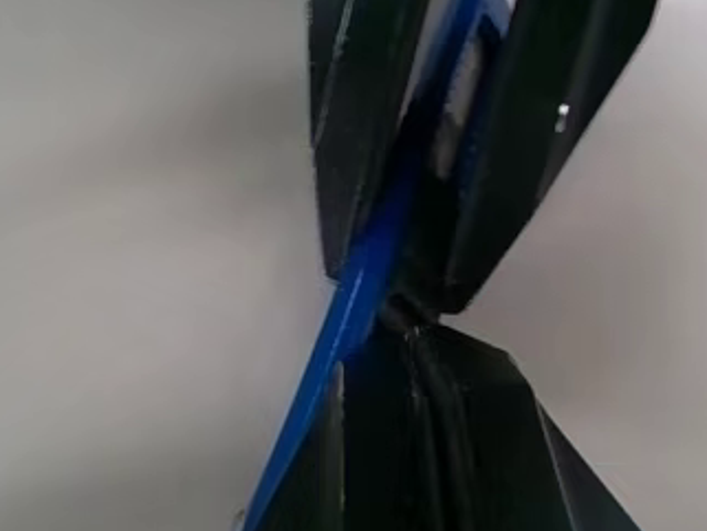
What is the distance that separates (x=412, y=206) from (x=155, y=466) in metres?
0.044

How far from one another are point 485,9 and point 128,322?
0.195 feet

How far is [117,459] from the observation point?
0.341 feet

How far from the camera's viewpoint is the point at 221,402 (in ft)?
0.354

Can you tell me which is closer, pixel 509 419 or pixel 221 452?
pixel 509 419

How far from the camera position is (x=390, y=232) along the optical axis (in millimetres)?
98

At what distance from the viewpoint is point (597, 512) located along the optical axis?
6.7 cm

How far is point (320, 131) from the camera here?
0.324 feet

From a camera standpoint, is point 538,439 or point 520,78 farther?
point 520,78

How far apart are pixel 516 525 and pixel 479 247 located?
0.040m

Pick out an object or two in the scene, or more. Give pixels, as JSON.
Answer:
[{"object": "blue cutter", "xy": [318, 399]}]

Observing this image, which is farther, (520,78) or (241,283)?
(241,283)

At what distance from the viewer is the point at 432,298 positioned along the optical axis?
99mm

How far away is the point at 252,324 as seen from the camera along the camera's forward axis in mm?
112

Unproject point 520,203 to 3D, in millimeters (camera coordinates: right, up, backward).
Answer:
(18, 7, -96)

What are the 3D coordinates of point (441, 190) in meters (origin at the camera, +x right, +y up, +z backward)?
(0.010, 0.009, -0.101)

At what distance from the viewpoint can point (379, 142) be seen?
9.6 centimetres

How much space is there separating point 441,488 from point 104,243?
0.066 metres
